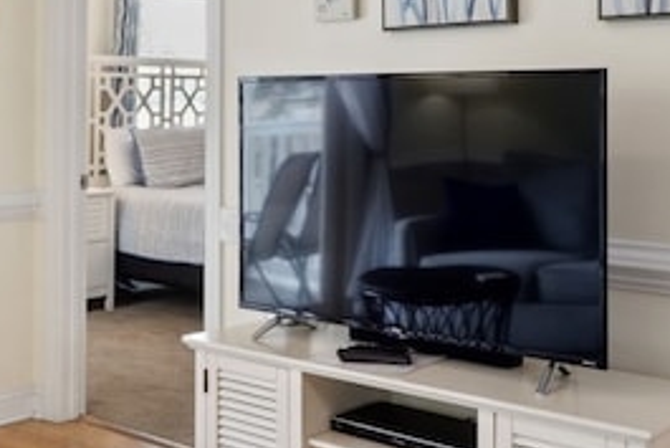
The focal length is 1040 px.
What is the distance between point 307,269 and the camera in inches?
111

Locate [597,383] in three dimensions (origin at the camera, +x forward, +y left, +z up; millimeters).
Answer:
(2451, -609, -366)

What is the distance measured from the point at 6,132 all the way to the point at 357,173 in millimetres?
2016

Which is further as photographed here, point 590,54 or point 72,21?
point 72,21

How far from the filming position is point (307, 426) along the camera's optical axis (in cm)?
268

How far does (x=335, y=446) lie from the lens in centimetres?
264

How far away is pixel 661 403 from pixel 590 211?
1.44 ft

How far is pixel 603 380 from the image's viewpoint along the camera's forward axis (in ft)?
8.11

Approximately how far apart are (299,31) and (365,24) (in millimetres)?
264

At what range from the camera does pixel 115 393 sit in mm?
4667

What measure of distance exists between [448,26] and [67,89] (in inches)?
74.5

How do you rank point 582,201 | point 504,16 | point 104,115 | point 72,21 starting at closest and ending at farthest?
point 582,201 → point 504,16 → point 72,21 → point 104,115

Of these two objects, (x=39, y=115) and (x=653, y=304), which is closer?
(x=653, y=304)

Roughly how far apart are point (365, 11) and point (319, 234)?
2.47 ft

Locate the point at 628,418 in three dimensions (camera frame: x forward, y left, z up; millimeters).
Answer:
(2176, -601, -396)

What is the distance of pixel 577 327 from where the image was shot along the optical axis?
2.33m

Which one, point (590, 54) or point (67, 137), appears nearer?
point (590, 54)

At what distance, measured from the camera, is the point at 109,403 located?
4.52 metres

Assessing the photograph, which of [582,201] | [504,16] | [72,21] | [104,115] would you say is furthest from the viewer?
[104,115]

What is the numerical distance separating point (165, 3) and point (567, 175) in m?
5.51

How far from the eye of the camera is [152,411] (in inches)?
174

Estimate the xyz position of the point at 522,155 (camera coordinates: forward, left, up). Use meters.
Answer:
(2.39, -0.43, 0.16)

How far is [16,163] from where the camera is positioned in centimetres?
419
